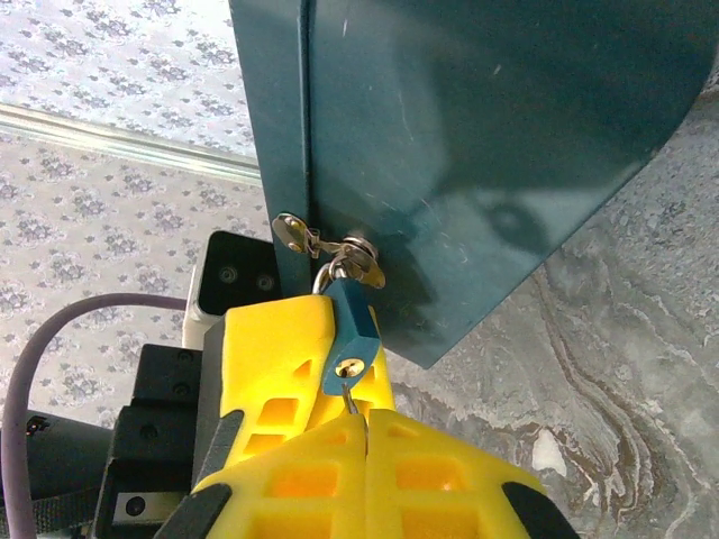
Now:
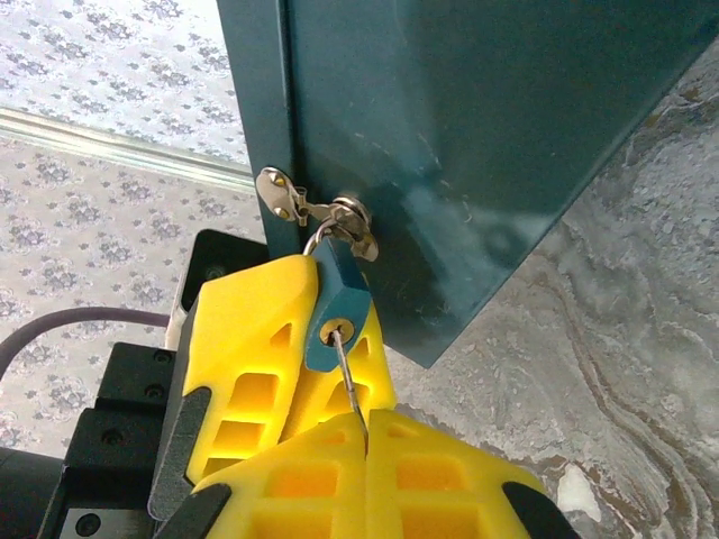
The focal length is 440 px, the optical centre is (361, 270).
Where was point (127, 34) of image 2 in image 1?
[126, 31]
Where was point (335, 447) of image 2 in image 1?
on the gripper
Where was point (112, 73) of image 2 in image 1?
[112, 69]
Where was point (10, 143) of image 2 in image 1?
[14, 139]
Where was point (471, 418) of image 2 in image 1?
[460, 393]
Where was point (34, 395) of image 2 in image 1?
[48, 383]
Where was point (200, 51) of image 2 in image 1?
[198, 46]
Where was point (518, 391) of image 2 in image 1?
[500, 367]
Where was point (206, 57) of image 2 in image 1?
[204, 52]
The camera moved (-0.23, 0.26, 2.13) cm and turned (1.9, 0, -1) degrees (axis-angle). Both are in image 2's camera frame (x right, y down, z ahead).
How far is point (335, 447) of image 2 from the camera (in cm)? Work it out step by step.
In image 1: it moves with the camera, so can't triangulate
Estimated depth: about 7.5 cm
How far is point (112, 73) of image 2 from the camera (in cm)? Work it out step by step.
In image 1: (112, 69)
Lens distortion: small
With the camera's turn undone = (112, 69) rotated by (-1.9, 0, 1) degrees = (119, 82)
Disparity in y = 82 - 73 = 9 px, too small to triangulate
Estimated depth: about 61.5 cm
